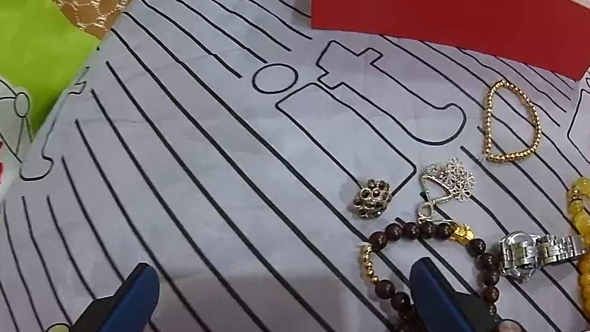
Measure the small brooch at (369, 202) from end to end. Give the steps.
Real span ≈ 1.8 cm
Opposite edges: (362, 218), (382, 179)
Apparent span = √((382 - 362)² + (218 - 179)²) = 44 px
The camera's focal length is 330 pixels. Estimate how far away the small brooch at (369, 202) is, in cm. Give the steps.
Depth = focal length × real span / apparent span = 330 × 1.8 / 44 = 13.5 cm
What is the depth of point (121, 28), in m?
0.22
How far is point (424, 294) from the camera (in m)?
0.10
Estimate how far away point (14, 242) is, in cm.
13.7
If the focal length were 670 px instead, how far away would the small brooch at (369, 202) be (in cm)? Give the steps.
Depth = focal length × real span / apparent span = 670 × 1.8 / 44 = 27.4 cm
